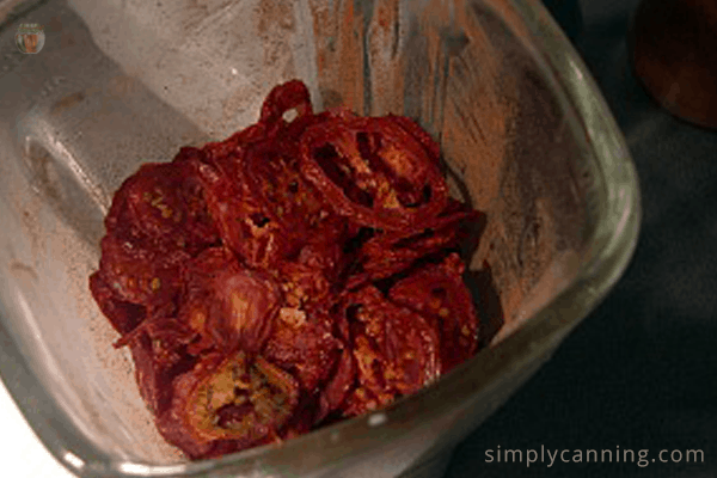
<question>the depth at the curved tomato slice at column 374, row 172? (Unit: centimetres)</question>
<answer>34.9 cm</answer>
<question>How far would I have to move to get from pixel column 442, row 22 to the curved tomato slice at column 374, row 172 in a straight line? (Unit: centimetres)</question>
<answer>4.1 cm</answer>
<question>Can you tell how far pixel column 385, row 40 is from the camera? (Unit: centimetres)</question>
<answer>36.4 cm</answer>
